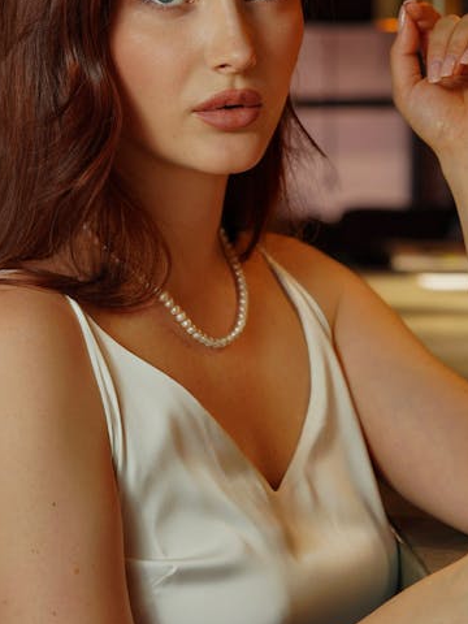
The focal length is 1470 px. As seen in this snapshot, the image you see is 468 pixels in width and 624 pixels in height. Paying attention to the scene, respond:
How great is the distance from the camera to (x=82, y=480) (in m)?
1.11

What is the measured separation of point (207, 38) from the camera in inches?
51.2

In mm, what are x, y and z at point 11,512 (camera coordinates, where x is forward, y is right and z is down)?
(1077, -163, 147)

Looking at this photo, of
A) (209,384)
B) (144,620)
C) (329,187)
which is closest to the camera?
(144,620)

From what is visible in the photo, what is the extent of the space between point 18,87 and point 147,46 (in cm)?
13

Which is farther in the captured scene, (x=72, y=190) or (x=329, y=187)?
(x=329, y=187)

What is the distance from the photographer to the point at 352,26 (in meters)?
12.7

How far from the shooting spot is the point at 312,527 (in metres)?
1.30

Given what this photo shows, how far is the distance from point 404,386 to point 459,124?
10.9 inches

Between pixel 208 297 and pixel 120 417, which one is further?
pixel 208 297

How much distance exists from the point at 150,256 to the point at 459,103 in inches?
13.1

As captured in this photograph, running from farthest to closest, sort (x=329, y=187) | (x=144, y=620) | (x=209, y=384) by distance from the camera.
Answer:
(x=329, y=187) > (x=209, y=384) > (x=144, y=620)

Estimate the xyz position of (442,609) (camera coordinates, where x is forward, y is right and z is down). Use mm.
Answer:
(961, 136, 194)

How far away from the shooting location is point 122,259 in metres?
1.37

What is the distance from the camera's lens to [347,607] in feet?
4.15

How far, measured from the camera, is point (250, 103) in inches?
52.1

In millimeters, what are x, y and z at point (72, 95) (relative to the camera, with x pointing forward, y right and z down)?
(1303, -143, -191)

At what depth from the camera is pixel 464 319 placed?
108 inches

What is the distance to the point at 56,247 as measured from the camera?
133 centimetres

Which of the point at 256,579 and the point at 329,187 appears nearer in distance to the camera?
the point at 256,579

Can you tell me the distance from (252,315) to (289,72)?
273mm

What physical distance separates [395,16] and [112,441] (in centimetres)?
289

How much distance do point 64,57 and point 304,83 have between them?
11511mm
